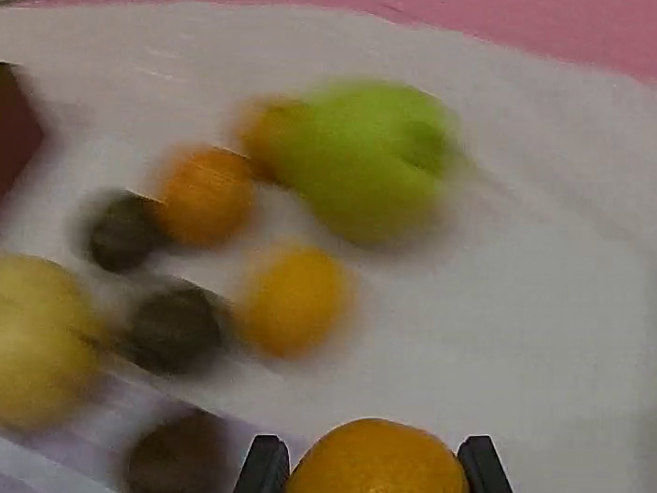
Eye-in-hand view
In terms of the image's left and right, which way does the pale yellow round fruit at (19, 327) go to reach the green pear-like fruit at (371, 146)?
right
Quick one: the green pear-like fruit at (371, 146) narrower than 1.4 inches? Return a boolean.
false
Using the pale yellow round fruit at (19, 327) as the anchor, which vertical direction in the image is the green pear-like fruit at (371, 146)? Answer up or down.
up
